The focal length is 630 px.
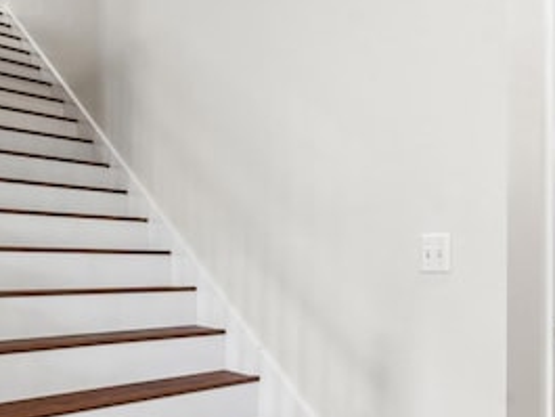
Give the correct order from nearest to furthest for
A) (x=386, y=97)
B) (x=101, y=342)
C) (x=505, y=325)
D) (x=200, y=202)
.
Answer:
(x=505, y=325) < (x=386, y=97) < (x=101, y=342) < (x=200, y=202)

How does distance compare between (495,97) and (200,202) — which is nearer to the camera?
(495,97)

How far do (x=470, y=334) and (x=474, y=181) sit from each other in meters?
0.43

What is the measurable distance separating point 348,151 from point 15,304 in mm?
1301

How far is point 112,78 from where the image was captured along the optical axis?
380 cm

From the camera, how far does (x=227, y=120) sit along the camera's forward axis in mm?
2773

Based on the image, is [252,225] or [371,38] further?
[252,225]

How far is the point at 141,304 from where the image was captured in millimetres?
2760

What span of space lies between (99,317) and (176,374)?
382mm

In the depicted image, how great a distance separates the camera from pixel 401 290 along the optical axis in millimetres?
1888

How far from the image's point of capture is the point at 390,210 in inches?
76.4

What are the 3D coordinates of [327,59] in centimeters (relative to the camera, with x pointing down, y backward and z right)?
(-51, -223, 19)

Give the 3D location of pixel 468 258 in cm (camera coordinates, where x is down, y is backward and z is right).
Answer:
(14, -168, 53)

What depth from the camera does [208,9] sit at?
2927 mm

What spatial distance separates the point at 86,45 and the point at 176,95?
4.04 ft

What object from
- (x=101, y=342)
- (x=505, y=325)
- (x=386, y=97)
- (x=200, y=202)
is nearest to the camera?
(x=505, y=325)

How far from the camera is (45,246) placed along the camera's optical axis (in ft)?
9.91

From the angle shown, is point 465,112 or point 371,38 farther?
point 371,38

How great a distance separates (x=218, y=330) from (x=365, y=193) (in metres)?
0.99

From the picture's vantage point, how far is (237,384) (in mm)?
2364

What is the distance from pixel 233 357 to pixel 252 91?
1.06m

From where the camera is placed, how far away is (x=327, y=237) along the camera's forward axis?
7.14 feet

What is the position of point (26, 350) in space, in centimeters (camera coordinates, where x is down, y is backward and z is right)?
(46, -222, -77)
